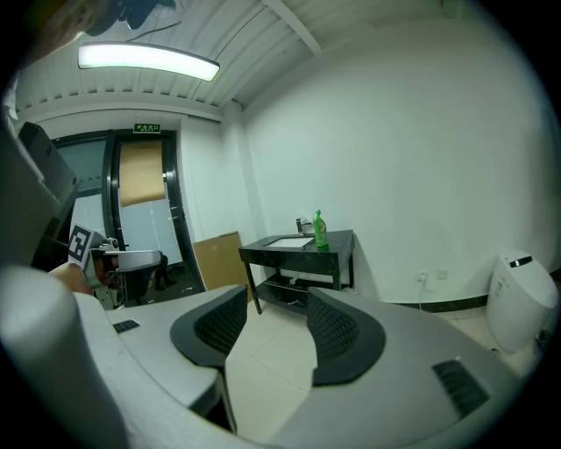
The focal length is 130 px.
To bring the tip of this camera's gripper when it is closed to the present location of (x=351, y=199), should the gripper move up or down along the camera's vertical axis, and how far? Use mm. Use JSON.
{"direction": "up", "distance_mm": 245}

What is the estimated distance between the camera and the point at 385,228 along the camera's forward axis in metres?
0.868

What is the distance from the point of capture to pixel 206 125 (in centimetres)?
146.9

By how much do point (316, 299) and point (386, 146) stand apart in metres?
1.175

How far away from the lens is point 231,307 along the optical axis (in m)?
0.073

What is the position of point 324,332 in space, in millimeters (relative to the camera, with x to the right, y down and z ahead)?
(29, 71, 69)

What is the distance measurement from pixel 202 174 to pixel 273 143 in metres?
0.922

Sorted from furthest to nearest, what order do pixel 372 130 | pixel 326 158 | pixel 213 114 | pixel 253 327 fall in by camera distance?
pixel 213 114 > pixel 253 327 > pixel 326 158 > pixel 372 130

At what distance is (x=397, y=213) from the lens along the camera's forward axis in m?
0.789

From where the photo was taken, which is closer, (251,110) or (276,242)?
(276,242)

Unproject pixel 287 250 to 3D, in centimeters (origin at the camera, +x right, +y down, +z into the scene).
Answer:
(5.8, 18.9, 90.1)

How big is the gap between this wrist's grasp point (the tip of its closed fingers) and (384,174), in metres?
1.120

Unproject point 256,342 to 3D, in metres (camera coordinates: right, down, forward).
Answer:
(-0.213, 1.104, 0.969)

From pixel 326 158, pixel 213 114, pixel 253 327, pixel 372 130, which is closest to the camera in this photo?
pixel 372 130

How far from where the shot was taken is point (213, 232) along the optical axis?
4.843ft

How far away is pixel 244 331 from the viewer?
3.650ft

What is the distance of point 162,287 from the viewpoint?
1.206 m

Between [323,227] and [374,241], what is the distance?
51.8 cm

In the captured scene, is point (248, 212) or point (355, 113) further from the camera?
point (248, 212)

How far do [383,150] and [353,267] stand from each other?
1.003m

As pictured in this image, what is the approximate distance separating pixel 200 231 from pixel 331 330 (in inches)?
62.48

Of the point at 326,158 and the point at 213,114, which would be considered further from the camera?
the point at 213,114

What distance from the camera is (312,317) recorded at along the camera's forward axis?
84 mm

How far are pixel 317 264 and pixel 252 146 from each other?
5.238ft

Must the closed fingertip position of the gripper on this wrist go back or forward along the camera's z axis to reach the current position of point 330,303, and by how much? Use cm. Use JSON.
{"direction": "back", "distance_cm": 3.9}

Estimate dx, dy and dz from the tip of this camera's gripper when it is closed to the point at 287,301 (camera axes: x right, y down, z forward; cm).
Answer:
(7.2, 62.1, 93.7)

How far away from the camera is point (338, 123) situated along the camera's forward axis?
0.902m
